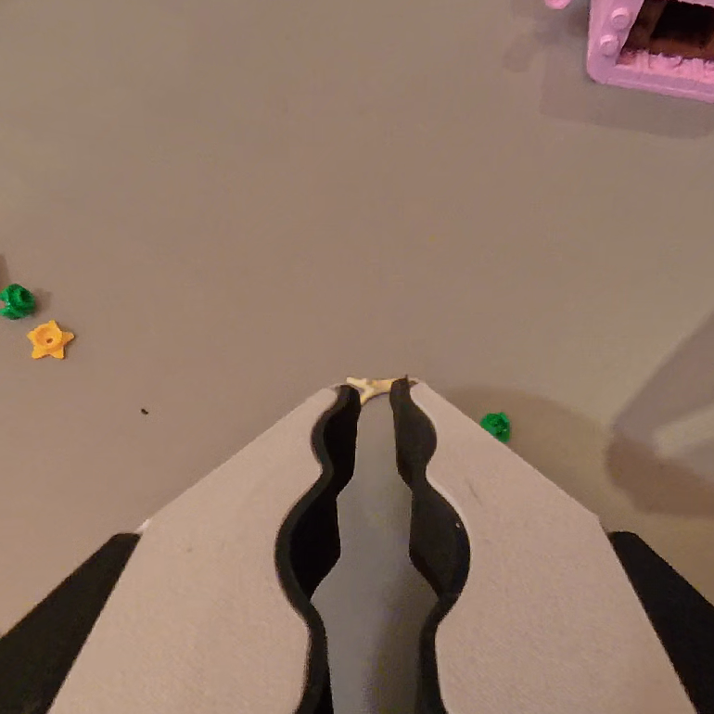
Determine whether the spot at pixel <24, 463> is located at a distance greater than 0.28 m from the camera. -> no
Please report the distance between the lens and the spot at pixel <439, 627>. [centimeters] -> 7.9 cm
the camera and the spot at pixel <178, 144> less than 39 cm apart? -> yes
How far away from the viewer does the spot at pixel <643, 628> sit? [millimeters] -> 77 mm
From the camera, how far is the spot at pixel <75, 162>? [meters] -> 0.207 m
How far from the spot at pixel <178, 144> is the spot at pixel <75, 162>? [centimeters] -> 2.7 cm
